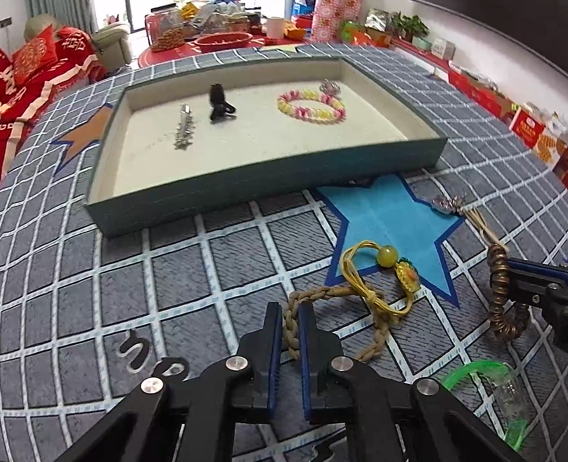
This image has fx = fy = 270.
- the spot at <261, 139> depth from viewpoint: 23.3 cm
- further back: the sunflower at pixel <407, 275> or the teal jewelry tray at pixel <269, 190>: the teal jewelry tray
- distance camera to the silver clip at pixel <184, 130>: 23.3 cm
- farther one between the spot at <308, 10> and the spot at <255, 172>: the spot at <308, 10>
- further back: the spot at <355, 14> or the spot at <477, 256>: the spot at <355, 14>
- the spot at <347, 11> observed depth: 192.5 cm
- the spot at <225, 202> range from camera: 18.1 cm
